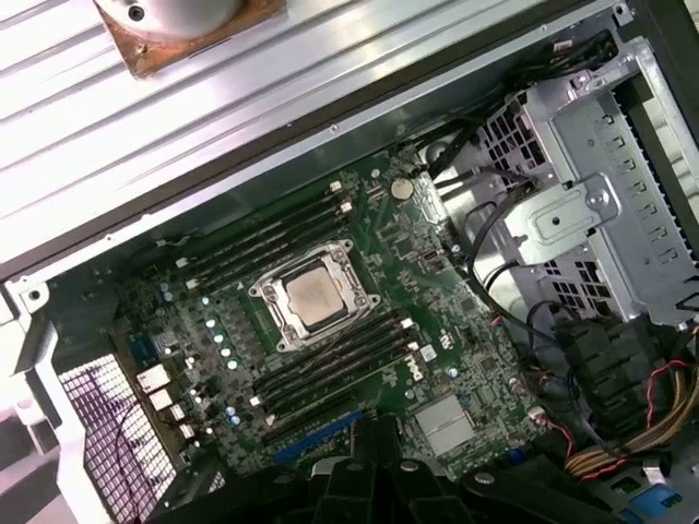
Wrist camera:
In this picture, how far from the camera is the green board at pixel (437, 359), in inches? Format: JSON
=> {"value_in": 15.8}
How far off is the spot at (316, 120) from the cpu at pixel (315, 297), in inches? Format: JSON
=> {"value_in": 7.1}
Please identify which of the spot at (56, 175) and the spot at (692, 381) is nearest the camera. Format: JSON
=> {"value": "spot at (692, 381)"}
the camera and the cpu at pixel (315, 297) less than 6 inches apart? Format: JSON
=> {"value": false}
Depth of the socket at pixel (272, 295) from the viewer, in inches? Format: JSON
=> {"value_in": 15.2}
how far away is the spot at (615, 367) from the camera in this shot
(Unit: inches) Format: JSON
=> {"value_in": 13.1}
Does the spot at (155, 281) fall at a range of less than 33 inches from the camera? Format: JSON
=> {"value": true}
